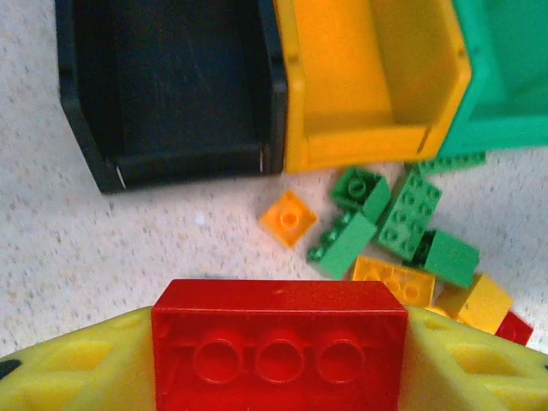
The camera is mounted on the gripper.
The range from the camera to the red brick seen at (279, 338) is 75 mm.
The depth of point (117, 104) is 239 mm.
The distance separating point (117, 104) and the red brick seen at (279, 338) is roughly 225 mm.
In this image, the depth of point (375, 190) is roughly 243 mm.
